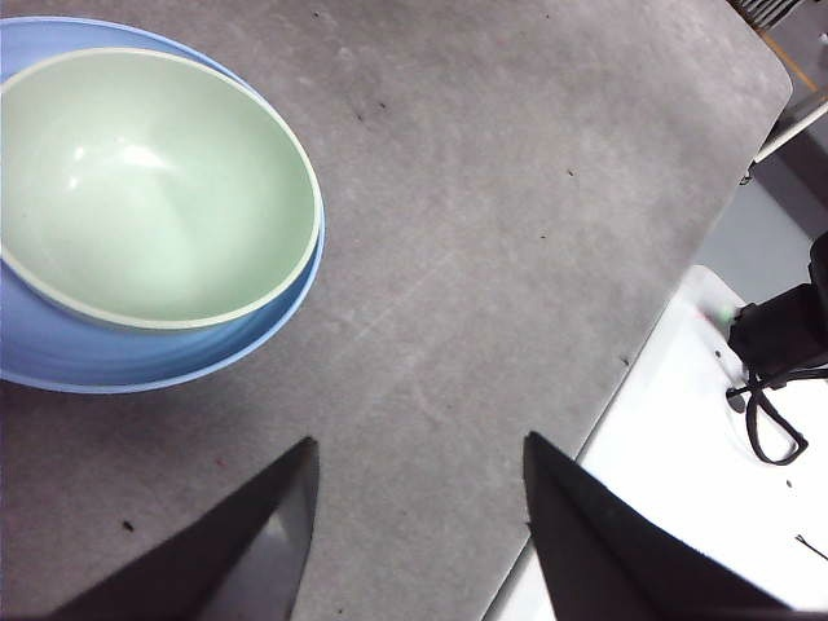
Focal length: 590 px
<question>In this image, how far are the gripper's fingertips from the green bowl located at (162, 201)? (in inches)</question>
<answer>9.1 inches</answer>
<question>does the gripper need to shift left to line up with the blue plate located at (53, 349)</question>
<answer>yes</answer>
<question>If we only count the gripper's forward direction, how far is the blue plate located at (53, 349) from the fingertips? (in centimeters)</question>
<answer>10.3 centimeters</answer>
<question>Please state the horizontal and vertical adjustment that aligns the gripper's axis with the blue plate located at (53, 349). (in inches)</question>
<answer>5.6 inches to the left, then 0.9 inches down</answer>
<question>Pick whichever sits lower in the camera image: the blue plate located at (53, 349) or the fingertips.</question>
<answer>the fingertips</answer>
